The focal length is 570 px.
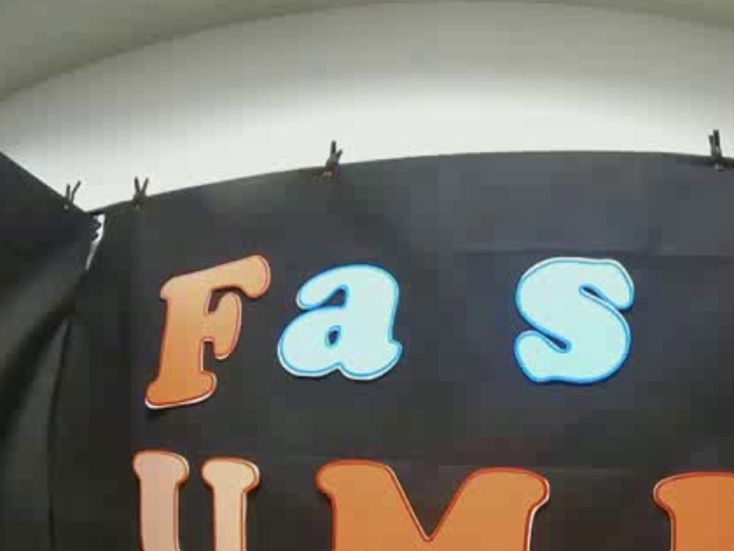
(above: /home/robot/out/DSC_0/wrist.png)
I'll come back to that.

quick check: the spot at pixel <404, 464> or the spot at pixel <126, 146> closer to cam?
The spot at pixel <404, 464>.
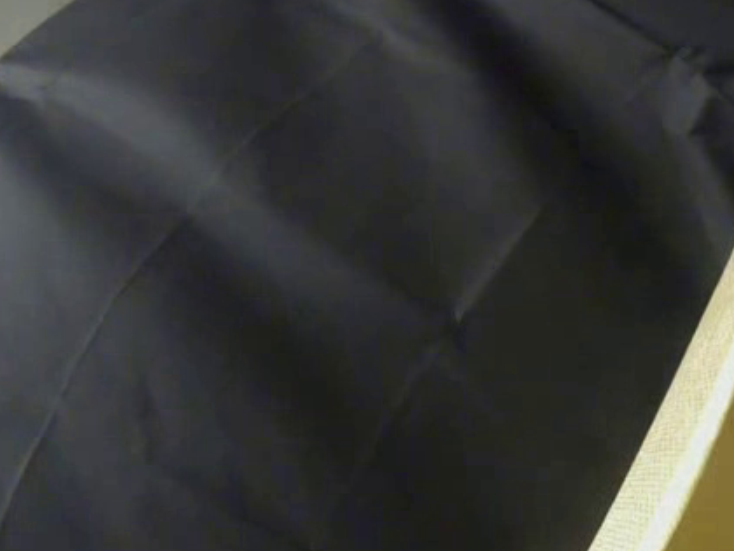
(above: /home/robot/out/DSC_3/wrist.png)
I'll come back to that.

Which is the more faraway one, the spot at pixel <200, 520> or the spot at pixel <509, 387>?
The spot at pixel <509, 387>.
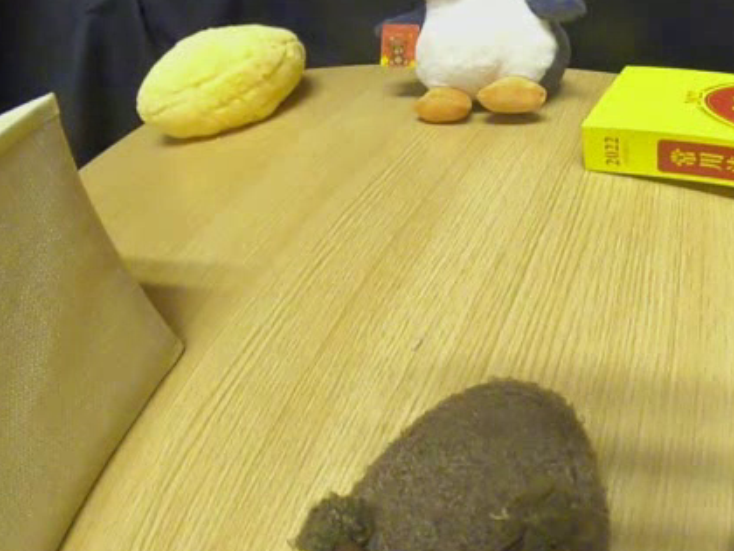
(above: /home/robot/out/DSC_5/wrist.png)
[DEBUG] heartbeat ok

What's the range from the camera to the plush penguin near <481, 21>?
Around 0.44m.
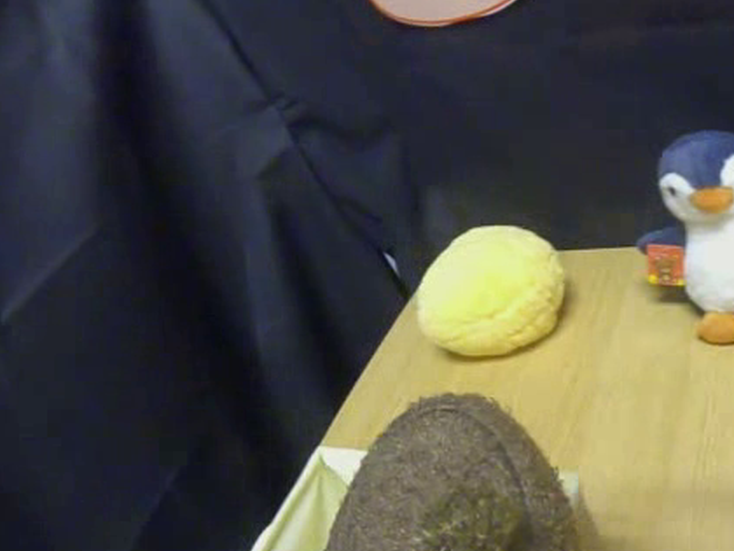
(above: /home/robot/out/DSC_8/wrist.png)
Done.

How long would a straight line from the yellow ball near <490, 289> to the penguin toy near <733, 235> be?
Around 0.25m.
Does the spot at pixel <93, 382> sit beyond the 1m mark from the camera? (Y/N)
N.
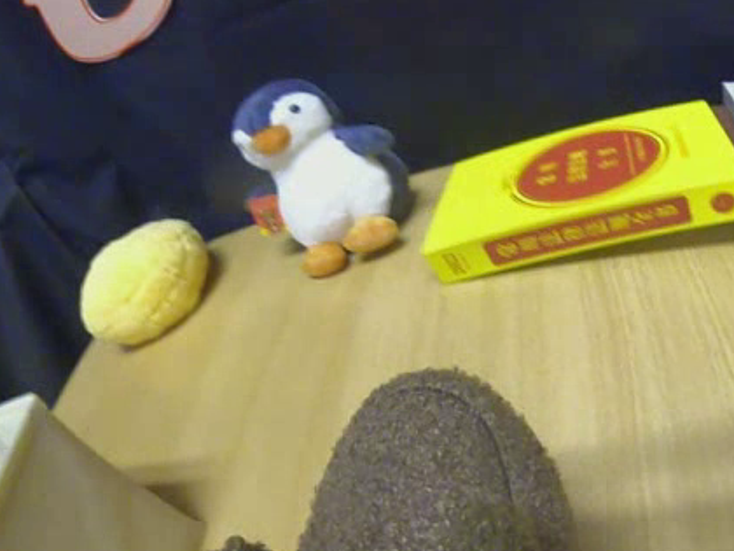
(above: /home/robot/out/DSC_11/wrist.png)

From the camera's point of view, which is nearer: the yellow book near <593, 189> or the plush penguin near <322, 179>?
The yellow book.
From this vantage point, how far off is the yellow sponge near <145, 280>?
Around 0.63m.
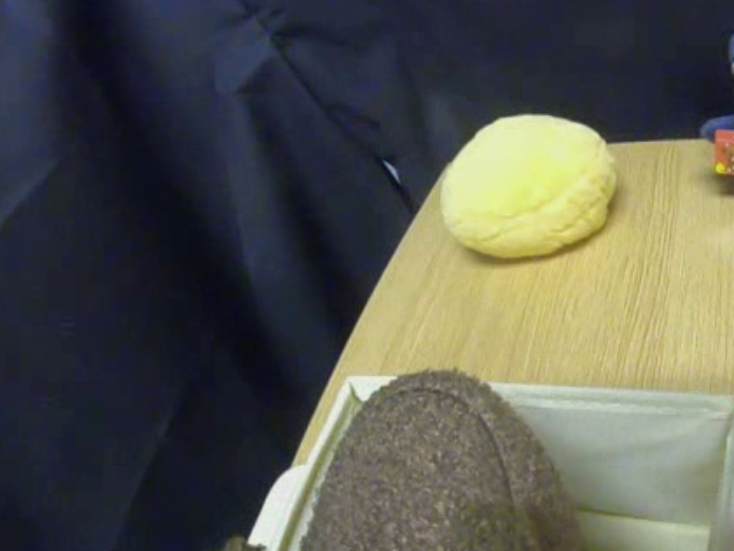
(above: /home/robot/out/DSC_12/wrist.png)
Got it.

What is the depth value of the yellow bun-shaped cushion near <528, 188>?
Around 0.48m.
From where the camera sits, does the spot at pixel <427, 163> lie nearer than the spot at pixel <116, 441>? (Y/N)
N.
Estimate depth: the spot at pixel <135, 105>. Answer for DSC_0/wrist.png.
Around 2.28m.
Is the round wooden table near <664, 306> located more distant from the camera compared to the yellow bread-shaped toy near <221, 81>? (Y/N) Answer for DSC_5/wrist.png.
N.
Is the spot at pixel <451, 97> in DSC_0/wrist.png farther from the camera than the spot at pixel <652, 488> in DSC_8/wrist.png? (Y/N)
Y.
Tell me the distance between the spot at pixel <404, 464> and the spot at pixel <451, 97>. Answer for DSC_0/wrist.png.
Around 1.57m.
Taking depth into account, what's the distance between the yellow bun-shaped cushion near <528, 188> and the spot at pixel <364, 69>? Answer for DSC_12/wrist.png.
Around 0.55m.
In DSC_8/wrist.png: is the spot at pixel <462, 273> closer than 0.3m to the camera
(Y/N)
N.
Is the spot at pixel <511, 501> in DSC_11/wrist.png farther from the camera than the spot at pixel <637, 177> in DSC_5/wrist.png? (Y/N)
N.
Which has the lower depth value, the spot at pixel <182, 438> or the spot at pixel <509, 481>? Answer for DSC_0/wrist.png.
The spot at pixel <509, 481>.
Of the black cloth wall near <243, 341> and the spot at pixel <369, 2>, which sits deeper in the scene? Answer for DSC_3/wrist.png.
The spot at pixel <369, 2>.
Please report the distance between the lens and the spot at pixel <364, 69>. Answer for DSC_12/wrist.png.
Around 0.91m.
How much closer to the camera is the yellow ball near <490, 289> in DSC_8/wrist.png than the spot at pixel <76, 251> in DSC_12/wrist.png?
0.09m.
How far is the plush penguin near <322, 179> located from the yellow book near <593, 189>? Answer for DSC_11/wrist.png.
Around 0.26m.
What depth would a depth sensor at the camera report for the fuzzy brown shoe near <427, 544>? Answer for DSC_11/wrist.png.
Around 0.13m.
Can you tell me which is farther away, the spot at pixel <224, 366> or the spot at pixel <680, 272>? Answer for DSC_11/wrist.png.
The spot at pixel <224, 366>.
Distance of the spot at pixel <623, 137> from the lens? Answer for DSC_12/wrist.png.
Around 0.74m.
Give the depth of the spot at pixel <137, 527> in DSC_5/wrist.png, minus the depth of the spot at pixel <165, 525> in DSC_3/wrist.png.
-0.29m.
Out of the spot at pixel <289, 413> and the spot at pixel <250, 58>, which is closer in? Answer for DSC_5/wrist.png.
The spot at pixel <289, 413>.
